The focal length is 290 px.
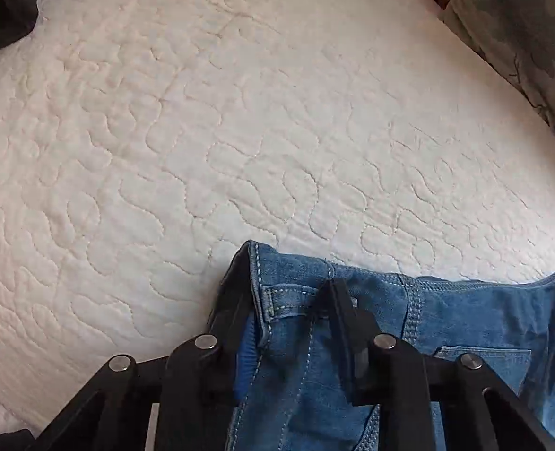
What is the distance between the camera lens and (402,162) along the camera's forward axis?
184mm

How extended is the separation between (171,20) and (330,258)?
0.632ft

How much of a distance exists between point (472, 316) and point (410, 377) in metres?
0.145

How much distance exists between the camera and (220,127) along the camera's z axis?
0.503 ft

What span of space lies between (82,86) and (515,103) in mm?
459

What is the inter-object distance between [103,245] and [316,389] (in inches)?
4.96

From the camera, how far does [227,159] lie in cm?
15.1

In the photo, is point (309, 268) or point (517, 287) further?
point (517, 287)

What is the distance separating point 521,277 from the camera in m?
0.206

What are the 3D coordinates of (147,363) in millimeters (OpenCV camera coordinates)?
(-40, 42, 76)

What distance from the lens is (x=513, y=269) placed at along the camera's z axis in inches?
8.06

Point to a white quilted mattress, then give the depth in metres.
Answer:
(213, 112), 0.154 metres

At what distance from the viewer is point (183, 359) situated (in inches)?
2.80

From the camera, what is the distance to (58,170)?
0.127 meters

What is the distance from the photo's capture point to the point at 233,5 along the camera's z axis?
172 millimetres

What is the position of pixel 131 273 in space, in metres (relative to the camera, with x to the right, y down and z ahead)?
(-0.071, 0.024, 0.128)

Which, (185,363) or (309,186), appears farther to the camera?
(309,186)

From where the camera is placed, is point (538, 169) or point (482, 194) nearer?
point (482, 194)
